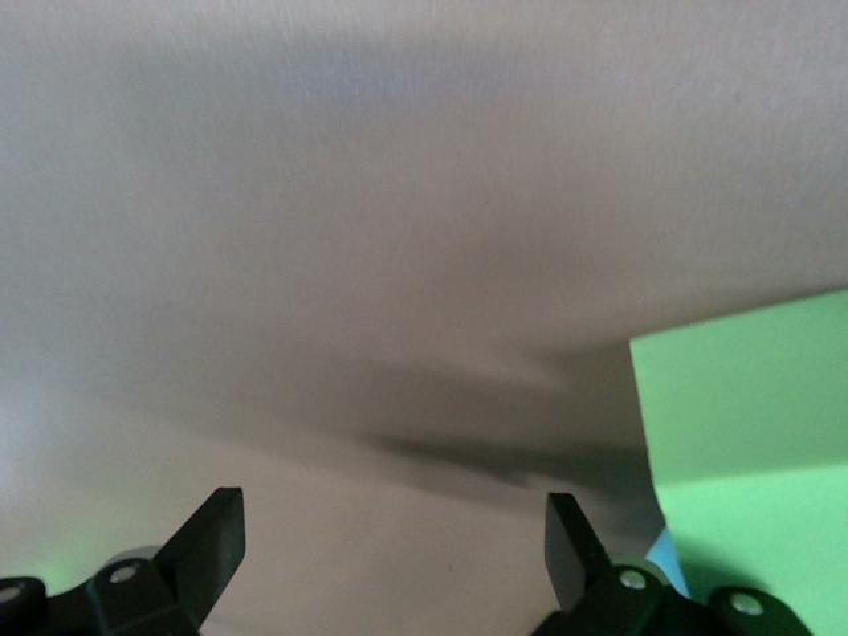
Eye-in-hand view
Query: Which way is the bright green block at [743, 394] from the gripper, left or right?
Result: right
